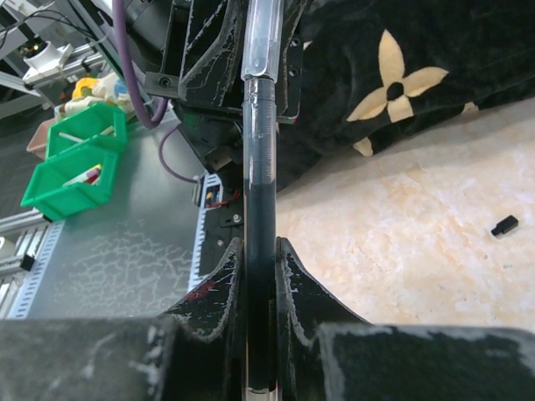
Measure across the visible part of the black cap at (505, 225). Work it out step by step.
Physical span ~ 3.6 cm
Opposite edges: (492, 235), (516, 218)
Span in pixels = sqrt((516 - 492)**2 + (235 - 218)**2) = 29 px
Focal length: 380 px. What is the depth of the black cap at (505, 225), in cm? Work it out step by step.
Distance = focal length * physical span / span in pixels = 380 * 3.6 / 29 = 47.2 cm
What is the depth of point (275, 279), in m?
0.110
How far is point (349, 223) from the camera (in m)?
0.575
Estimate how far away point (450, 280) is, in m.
0.474
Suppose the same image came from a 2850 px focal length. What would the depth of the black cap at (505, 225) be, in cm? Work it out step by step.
Distance = focal length * physical span / span in pixels = 2850 * 3.6 / 29 = 353.8 cm
